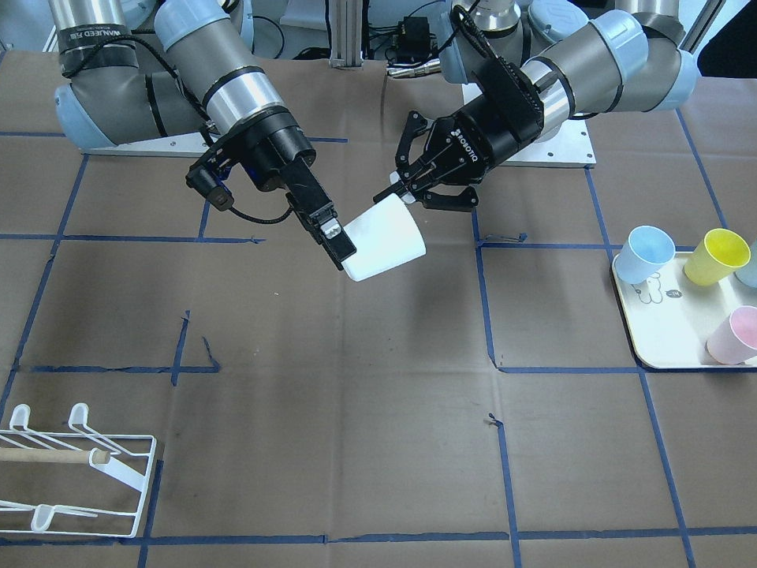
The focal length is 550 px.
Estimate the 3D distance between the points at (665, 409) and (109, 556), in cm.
81.6
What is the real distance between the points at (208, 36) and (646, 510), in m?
0.81
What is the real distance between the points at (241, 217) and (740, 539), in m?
0.91
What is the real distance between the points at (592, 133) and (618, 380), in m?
0.54
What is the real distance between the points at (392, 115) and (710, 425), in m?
0.80
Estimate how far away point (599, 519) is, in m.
0.76
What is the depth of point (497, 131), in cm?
57.3
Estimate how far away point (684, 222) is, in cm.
103.3
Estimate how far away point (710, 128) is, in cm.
115.7
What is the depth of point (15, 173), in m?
1.01
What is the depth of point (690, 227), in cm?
102.8
